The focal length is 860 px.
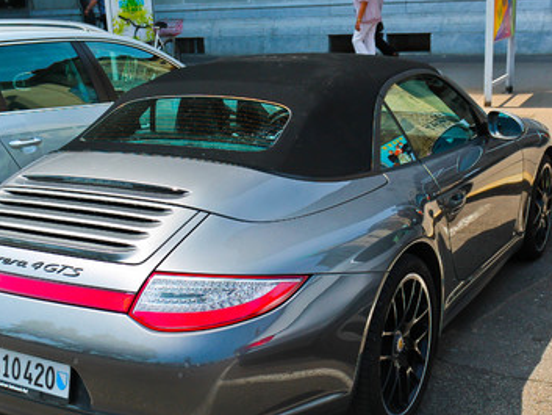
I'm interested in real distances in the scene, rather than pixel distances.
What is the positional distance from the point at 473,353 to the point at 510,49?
7560 millimetres

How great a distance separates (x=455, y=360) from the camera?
415cm

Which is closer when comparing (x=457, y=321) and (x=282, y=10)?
(x=457, y=321)

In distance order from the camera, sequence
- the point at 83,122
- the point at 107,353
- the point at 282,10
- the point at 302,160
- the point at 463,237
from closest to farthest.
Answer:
the point at 107,353 < the point at 302,160 < the point at 463,237 < the point at 83,122 < the point at 282,10

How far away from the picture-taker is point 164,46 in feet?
53.0

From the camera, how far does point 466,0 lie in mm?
14751

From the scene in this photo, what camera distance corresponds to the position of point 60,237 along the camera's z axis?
3.10 metres

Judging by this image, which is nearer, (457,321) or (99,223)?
(99,223)

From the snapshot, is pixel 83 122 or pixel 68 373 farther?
pixel 83 122

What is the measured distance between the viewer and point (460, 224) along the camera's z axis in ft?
13.2

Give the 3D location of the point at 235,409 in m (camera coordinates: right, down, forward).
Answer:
(-0.13, 0.65, 2.72)

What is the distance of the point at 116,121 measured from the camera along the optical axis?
3997 mm

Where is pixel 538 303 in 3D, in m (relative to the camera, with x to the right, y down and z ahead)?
(1.48, 0.54, 4.86)

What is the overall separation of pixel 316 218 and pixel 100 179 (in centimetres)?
89

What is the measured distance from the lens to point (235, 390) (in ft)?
8.84

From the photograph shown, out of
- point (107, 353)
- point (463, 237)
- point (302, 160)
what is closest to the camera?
point (107, 353)

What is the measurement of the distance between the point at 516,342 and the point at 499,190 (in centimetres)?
80

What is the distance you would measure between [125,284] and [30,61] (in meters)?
2.93

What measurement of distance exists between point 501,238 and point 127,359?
8.74ft

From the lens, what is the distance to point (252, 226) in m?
2.99

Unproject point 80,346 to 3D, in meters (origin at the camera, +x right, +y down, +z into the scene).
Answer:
(-0.63, 0.45, 2.74)

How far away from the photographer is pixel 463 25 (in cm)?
1475

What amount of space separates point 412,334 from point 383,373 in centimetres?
27
